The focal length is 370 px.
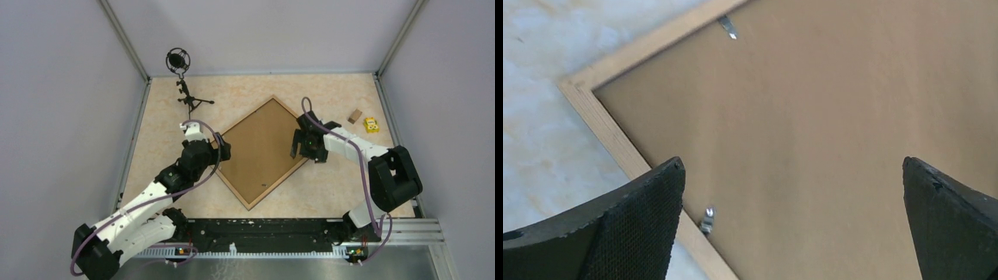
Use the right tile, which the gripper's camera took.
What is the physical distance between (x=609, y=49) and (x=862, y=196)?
23.2 centimetres

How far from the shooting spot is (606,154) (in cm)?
27.1

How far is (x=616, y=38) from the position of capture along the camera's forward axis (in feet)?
0.92

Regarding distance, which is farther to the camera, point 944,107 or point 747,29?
point 944,107

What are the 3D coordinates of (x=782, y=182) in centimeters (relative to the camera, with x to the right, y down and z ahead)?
(2.7, 3.5, 30.0)

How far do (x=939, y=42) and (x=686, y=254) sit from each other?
31.0 cm

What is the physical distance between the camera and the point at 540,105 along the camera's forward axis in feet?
0.87

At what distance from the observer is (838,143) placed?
315 millimetres

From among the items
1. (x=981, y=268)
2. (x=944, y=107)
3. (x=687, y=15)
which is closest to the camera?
(x=981, y=268)

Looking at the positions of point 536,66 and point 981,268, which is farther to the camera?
point 536,66

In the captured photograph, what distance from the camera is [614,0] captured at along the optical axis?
0.928 ft

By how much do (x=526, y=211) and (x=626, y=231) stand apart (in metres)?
0.19

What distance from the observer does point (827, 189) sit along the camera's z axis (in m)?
0.31

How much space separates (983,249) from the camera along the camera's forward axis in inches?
3.20

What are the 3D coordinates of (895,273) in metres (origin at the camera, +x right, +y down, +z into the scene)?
(0.127, 0.117, 0.317)

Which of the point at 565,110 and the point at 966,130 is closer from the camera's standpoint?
the point at 565,110

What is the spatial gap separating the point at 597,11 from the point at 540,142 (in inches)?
3.99

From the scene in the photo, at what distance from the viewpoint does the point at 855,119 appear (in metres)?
0.32

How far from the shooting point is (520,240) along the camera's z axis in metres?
0.08

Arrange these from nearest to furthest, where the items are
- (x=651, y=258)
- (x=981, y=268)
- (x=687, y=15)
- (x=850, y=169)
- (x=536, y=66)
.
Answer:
(x=981, y=268), (x=651, y=258), (x=536, y=66), (x=687, y=15), (x=850, y=169)

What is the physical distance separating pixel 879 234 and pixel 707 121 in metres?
0.18

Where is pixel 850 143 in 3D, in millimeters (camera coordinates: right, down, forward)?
(88, 3, 318)

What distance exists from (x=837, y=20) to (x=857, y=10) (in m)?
0.03
